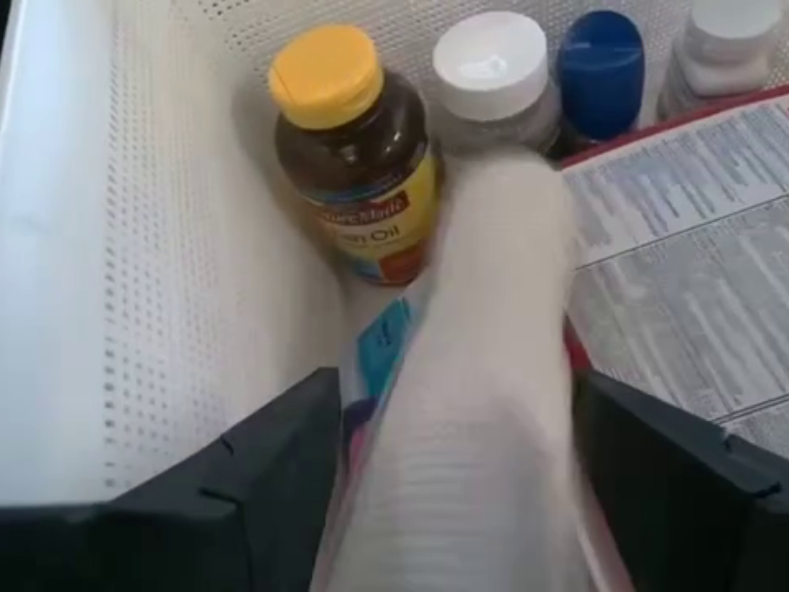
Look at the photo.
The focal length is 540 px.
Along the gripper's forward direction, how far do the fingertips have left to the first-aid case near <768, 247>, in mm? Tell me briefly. 87 millimeters more.
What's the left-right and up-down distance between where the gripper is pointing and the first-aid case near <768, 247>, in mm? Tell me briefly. About 115 millimeters to the right and 6 millimeters up.
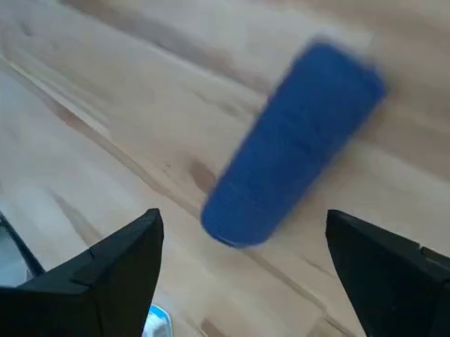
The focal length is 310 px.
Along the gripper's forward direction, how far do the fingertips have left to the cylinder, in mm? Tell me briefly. 27 millimeters more.
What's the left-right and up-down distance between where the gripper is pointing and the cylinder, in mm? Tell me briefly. About 19 millimeters to the right and 23 millimeters up.
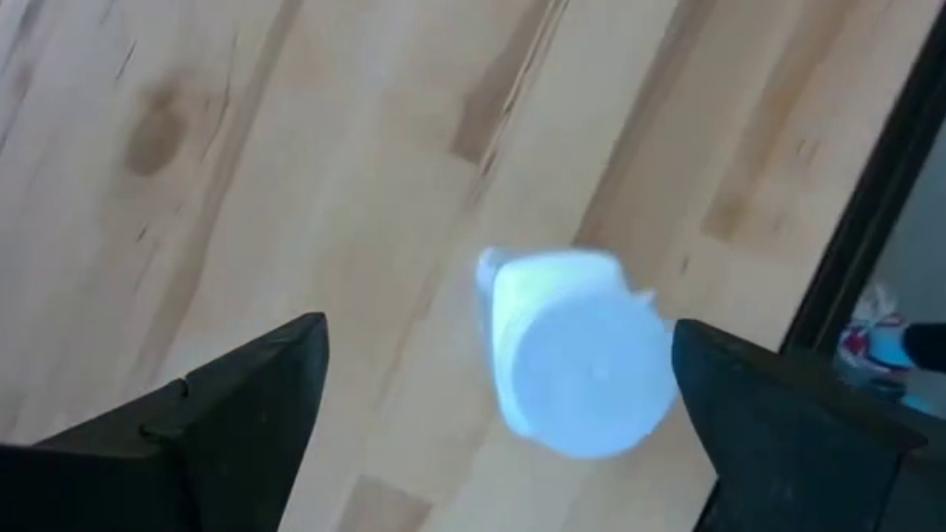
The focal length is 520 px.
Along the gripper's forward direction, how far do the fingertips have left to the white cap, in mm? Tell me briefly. 7 millimeters more.
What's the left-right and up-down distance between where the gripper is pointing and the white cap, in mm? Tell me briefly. About 19 millimeters to the right and 10 millimeters down.
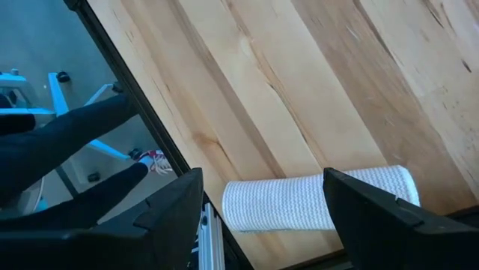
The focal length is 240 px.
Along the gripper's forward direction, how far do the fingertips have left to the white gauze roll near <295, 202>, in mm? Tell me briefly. 79 millimeters more.
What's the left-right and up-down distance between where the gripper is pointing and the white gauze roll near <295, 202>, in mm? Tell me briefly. About 33 millimeters to the right and 71 millimeters down.
